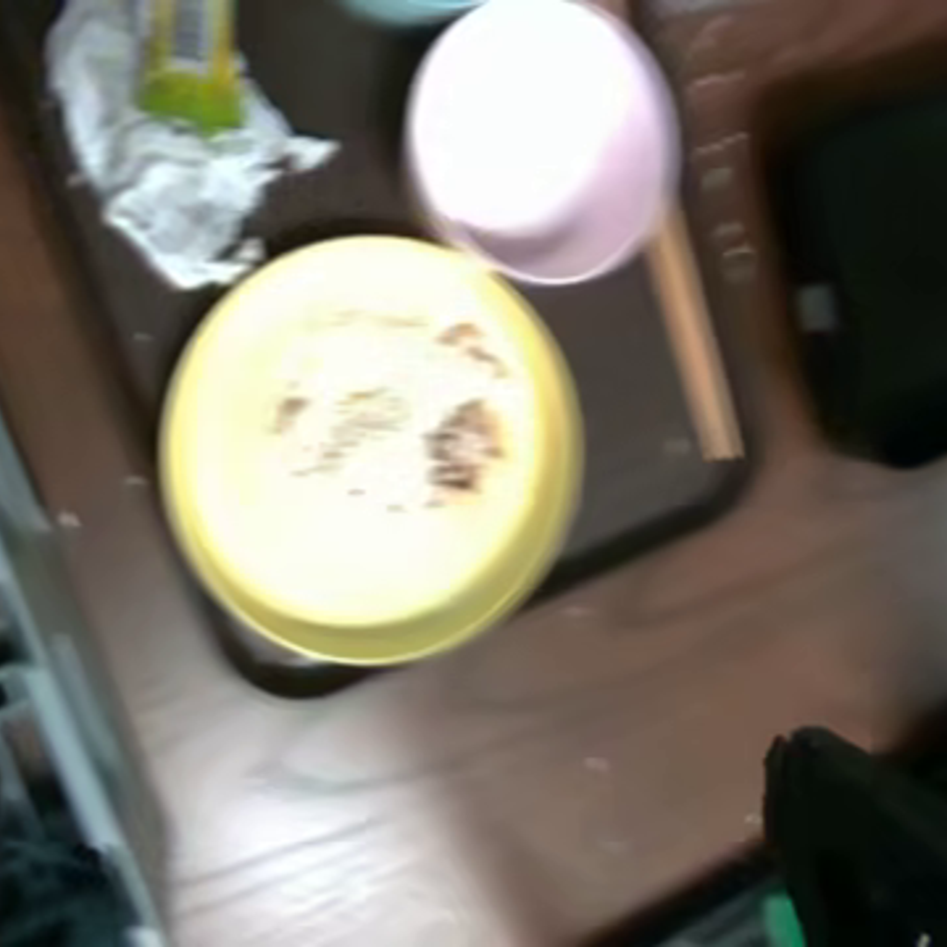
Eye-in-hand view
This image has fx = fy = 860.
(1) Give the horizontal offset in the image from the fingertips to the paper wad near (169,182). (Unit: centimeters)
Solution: left: 8.0
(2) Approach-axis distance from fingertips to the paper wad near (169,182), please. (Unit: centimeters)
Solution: 28.1
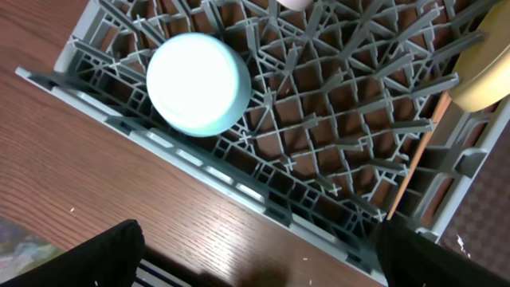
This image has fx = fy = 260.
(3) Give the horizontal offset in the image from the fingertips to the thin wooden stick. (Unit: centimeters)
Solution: right: 20.5
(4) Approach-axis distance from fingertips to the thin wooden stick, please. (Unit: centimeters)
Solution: 21.9
